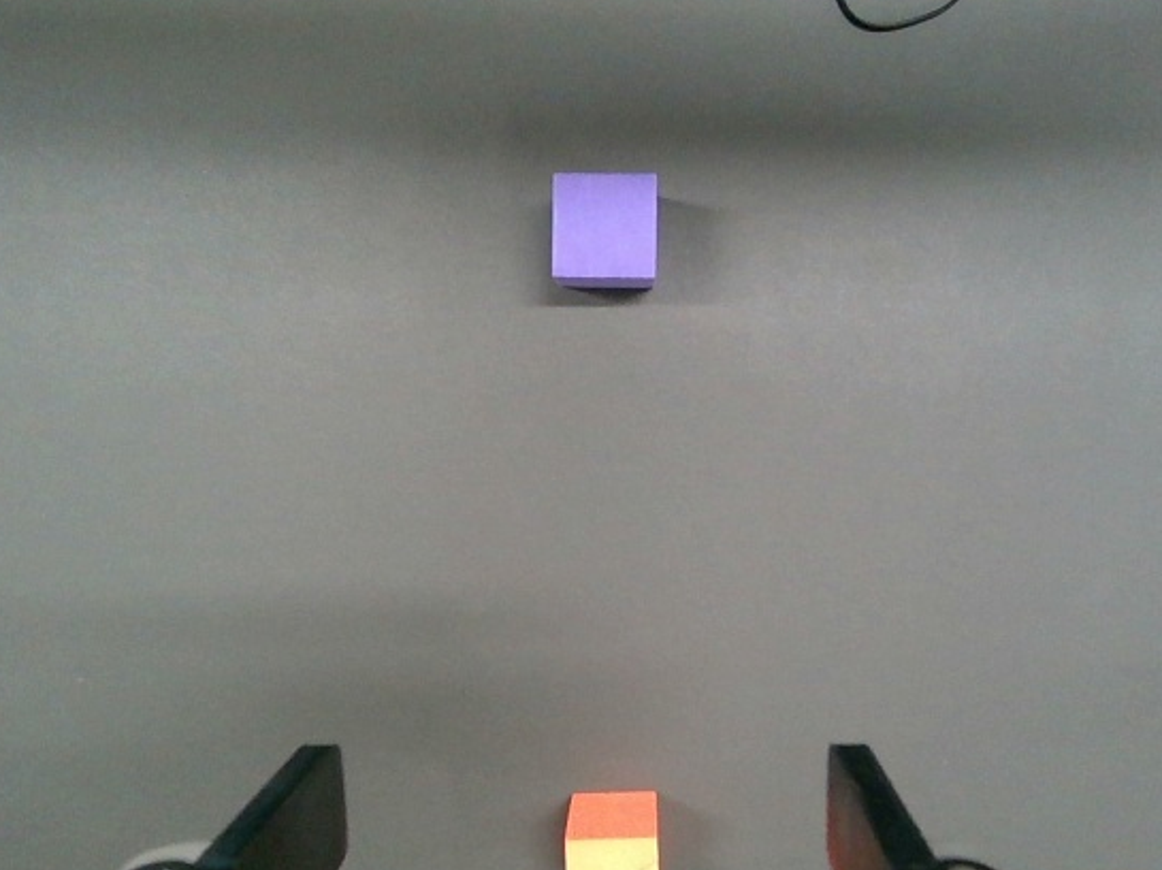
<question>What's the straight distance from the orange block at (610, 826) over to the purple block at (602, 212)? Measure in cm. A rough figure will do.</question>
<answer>39 cm</answer>
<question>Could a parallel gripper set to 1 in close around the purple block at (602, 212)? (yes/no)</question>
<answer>no</answer>
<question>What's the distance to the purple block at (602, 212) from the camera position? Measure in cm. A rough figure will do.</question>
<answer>48 cm</answer>
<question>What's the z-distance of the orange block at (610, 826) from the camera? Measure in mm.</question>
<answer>551 mm</answer>
